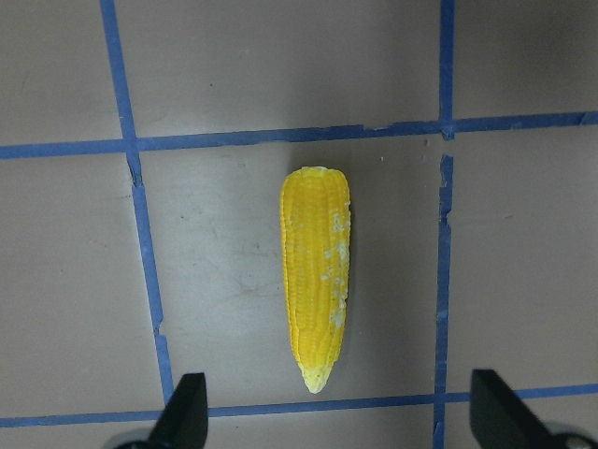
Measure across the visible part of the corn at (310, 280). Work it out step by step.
Physical size ≈ 4.7 cm
Edges: (284, 280), (348, 280)
Apparent size = 348 − 284 = 64 px
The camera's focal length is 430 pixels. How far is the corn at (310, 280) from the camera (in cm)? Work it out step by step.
Depth = focal length × physical size / apparent size = 430 × 4.7 / 64 = 31.6 cm
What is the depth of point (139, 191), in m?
0.335
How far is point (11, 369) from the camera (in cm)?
37.4
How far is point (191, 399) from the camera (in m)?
0.127
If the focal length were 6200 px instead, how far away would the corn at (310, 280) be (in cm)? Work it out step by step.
Depth = focal length × physical size / apparent size = 6200 × 4.7 / 64 = 455.3 cm
